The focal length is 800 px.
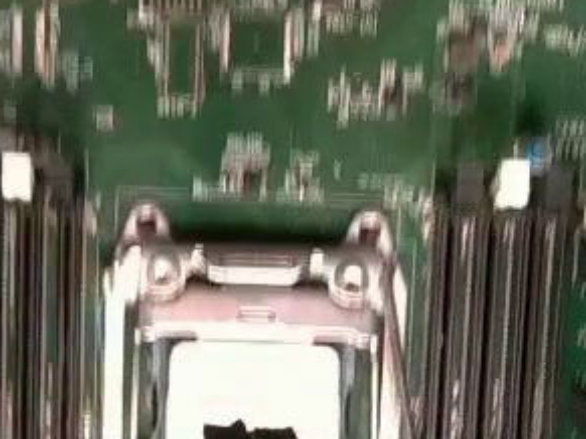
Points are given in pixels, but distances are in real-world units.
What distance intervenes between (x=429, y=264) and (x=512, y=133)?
0.127ft

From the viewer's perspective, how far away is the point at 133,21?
0.193 meters

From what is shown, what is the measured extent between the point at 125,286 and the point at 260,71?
0.064 meters

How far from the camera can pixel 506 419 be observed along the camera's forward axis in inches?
8.39

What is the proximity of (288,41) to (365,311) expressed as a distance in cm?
7.0

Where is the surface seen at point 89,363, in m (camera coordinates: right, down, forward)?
(-0.052, 0.037, 0.204)

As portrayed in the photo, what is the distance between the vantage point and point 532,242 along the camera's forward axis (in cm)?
20.6

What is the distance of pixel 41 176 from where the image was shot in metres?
0.186

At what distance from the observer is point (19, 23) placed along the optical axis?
0.190 meters

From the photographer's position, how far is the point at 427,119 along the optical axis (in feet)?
0.666

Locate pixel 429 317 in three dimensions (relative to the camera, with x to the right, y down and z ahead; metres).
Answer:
(0.034, 0.024, 0.208)

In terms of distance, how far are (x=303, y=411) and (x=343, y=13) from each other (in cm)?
9.9

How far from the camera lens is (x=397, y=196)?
205mm

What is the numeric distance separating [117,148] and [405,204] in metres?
0.074

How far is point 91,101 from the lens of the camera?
0.195 m

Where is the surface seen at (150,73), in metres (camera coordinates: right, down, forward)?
(-0.036, -0.037, 0.195)

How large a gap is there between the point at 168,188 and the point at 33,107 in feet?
0.130

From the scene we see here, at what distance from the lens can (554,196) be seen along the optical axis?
0.195m
